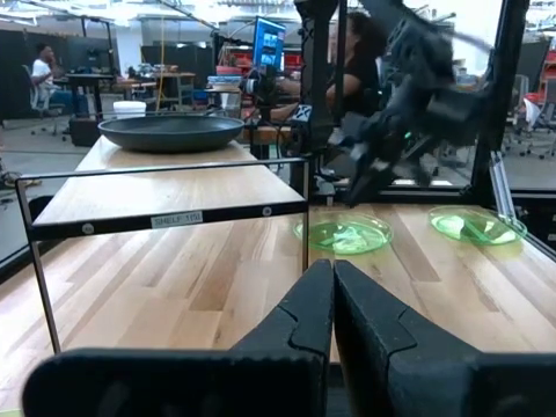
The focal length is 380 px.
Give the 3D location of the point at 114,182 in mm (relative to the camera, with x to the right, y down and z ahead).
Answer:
(-153, -24, 361)

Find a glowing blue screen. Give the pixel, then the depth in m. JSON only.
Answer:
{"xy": [270, 41], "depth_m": 2.999}

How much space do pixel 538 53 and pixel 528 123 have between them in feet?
2.594

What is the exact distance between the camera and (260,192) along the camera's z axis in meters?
0.330

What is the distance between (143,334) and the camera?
379 millimetres

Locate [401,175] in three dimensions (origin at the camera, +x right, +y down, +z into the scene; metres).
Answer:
(0.174, -0.046, 0.517)

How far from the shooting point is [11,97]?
14.844ft

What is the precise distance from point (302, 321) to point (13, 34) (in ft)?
18.251

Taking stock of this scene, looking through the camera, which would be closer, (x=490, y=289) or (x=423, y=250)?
(x=490, y=289)

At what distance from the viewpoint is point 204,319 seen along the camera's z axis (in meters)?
0.400

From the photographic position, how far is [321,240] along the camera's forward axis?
1.911ft

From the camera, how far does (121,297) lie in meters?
0.443

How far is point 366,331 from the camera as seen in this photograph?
68mm

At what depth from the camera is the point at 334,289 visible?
8.6 cm

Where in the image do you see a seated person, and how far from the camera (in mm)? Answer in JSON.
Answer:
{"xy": [44, 68], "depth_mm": 4373}

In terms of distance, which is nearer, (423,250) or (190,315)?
(190,315)

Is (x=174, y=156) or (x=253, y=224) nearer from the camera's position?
(x=174, y=156)

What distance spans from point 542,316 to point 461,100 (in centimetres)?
28.6

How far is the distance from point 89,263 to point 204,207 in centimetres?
31.2
